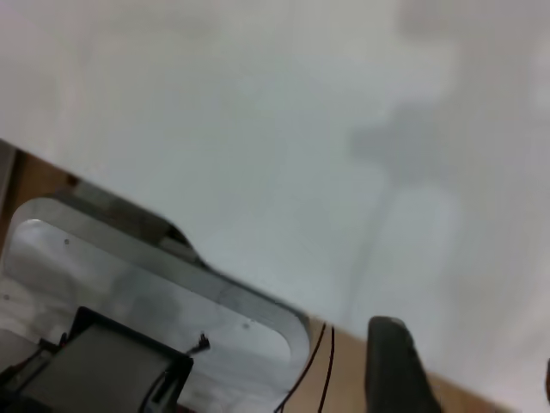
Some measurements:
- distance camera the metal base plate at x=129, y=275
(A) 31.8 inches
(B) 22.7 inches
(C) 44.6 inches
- B
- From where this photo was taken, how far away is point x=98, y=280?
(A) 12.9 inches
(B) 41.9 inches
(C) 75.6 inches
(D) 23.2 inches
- D
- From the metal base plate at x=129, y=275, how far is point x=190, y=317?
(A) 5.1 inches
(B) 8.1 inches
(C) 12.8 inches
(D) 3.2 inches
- D
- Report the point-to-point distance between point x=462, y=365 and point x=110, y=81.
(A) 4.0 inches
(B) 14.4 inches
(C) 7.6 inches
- B
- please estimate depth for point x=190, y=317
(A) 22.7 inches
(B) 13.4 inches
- A
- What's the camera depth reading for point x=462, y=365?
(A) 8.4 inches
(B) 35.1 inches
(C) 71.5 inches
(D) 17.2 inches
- D
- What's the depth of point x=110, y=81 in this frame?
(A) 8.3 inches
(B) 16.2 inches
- B
